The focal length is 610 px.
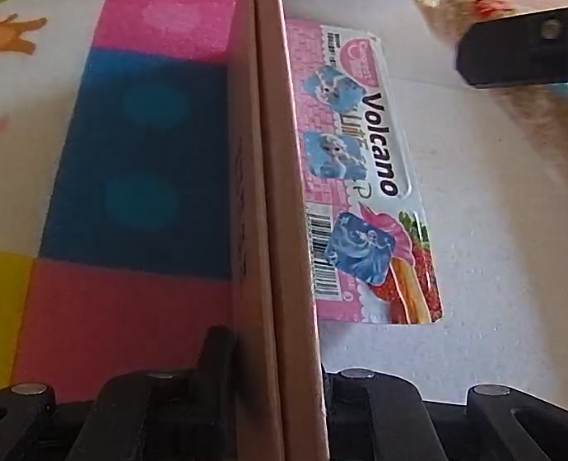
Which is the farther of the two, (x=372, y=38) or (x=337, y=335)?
(x=372, y=38)

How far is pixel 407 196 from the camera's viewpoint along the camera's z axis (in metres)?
0.189

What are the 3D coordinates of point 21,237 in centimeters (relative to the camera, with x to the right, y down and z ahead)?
(-7.8, 0.3, 17.3)

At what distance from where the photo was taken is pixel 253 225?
0.142 m

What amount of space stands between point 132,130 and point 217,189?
38mm

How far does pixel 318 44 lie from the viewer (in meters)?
0.218

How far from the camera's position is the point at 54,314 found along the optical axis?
162mm

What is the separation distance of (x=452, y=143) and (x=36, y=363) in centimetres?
17.1

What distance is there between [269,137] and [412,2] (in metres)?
0.116

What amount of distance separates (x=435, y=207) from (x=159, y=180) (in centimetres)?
9.6

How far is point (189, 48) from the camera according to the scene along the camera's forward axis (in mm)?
236

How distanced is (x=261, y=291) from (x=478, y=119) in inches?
6.32

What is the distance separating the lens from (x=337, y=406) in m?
0.100

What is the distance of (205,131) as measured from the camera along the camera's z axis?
0.213 m

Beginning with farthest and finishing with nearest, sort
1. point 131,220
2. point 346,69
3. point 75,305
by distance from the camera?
1. point 346,69
2. point 131,220
3. point 75,305

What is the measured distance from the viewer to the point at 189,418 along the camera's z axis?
0.303ft

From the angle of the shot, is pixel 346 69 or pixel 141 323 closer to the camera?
pixel 141 323

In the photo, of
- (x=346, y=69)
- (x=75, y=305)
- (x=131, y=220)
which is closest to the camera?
(x=75, y=305)

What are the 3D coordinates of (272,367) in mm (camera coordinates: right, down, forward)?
(-2, 26, 113)

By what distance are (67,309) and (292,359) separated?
0.275ft

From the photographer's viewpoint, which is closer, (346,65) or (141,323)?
(141,323)

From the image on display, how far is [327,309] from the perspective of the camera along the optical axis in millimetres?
162

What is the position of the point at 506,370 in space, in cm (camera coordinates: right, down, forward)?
(6.9, 4.4, 17.9)
